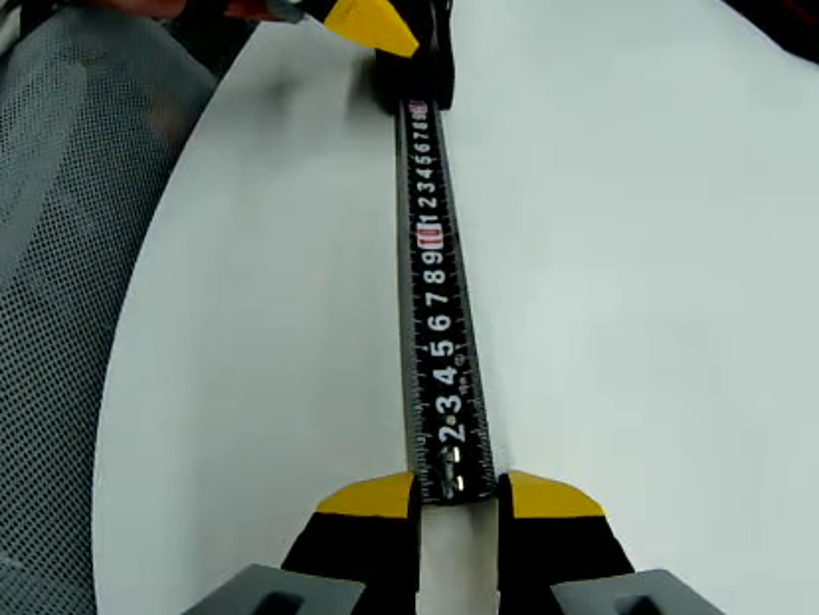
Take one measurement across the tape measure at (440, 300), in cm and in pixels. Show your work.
Physical size ≈ 2.4 cm
Edge pixels: (402, 306), (467, 297)
Size in the image = √((467 - 402)² + (306 - 297)²) = 66 px
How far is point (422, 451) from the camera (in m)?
0.116
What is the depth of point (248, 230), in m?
0.195
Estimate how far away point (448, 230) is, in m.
0.173
